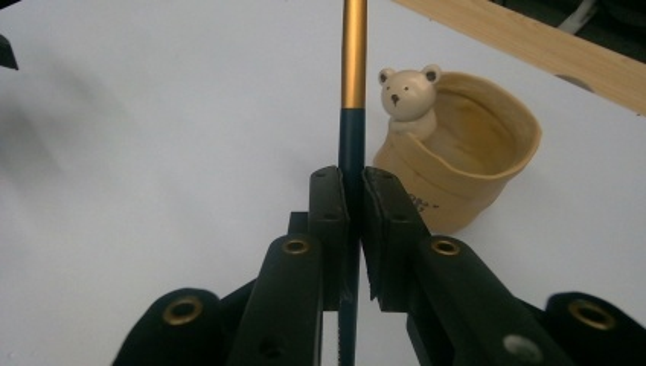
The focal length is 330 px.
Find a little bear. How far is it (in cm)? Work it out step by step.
Position in the image: (409, 93)
Edges: (410, 70), (410, 131)
Size in the image = 131 - 70 = 61 px
Real size ~ 3.1 cm
Depth = focal length * real size / size in the image = 330 * 3.1 / 61 = 16.8 cm
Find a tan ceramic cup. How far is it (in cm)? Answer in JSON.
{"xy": [470, 179], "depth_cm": 16.5}
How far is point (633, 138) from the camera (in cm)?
26.2
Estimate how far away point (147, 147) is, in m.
0.283
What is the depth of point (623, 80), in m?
0.323
